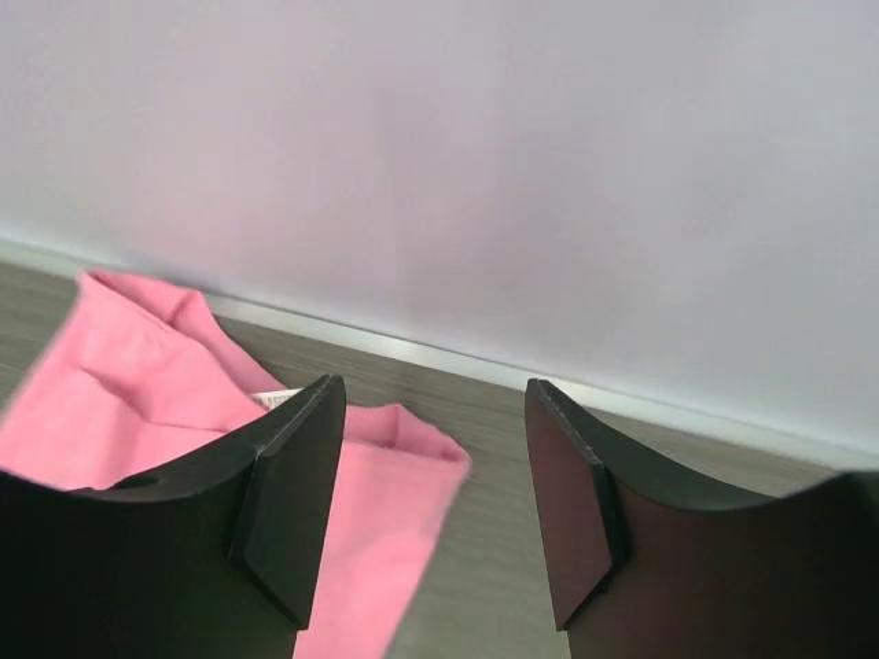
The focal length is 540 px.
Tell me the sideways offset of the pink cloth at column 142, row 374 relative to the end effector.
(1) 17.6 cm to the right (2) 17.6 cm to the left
(2)
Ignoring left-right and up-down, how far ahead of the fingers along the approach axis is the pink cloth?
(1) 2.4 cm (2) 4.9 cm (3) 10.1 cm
(3)
